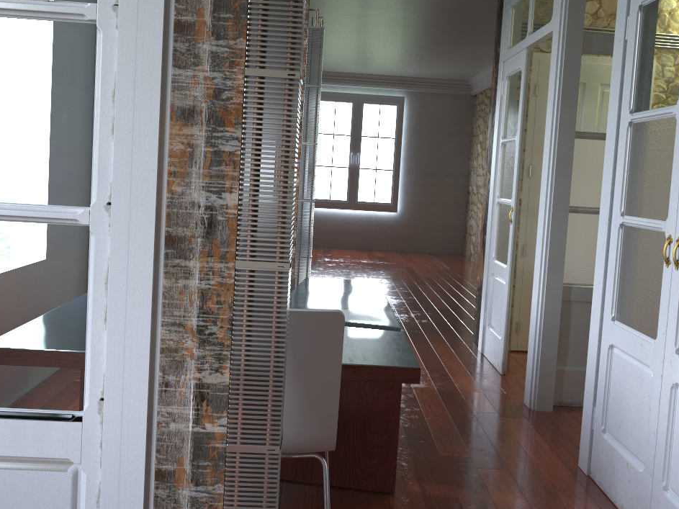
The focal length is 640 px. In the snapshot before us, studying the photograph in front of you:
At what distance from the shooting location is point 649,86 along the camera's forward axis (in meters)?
2.51

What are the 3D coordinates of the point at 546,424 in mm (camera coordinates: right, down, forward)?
(1128, 921, 3513)

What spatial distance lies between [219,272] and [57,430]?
1.64 feet

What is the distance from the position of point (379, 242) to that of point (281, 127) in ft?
32.3

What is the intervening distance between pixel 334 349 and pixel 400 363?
478mm

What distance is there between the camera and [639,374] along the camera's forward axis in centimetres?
251

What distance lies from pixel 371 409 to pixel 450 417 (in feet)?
3.45

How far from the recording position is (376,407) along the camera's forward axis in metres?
2.63

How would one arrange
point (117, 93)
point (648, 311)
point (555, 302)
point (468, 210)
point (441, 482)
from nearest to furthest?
point (117, 93) → point (648, 311) → point (441, 482) → point (555, 302) → point (468, 210)

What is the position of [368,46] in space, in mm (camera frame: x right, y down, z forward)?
(382, -2760, 8303)

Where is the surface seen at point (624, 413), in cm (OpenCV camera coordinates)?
(116, 65, 263)

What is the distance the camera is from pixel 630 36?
2.64 m

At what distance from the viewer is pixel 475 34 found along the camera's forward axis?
286 inches

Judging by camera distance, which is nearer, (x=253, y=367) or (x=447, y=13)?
(x=253, y=367)

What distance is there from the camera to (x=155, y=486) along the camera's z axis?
1422 mm

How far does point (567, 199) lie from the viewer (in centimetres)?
356

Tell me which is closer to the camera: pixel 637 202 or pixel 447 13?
pixel 637 202

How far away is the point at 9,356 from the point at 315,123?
10.5 feet

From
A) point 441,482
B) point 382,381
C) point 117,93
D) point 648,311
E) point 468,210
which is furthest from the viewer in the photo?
point 468,210

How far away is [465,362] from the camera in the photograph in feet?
15.1

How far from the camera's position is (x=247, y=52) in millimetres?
1284

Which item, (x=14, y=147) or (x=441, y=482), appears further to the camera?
(x=441, y=482)

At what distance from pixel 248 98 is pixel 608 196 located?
6.57 ft
